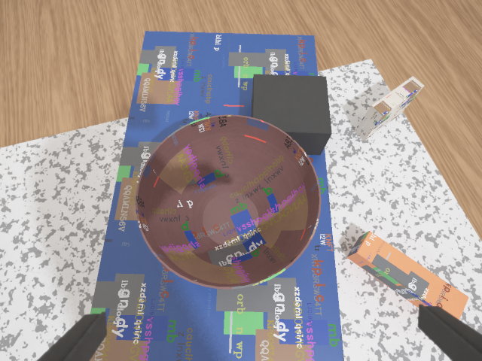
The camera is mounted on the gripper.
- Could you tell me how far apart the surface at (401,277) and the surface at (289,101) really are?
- 9 inches
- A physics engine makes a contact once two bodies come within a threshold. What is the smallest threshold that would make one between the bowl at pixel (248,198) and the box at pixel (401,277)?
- 3 inches
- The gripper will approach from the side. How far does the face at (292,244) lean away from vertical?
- 25 degrees
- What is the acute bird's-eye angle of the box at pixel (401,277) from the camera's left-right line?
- 37 degrees
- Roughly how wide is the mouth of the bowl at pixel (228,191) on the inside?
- 7 inches
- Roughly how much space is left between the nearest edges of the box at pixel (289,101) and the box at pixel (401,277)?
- 5 inches
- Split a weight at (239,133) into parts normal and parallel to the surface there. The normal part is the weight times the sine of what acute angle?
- 17 degrees
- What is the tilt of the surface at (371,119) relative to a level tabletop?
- 90 degrees
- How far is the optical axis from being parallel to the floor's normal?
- 23 degrees
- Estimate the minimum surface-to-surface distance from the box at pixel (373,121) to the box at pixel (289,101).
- 2 inches
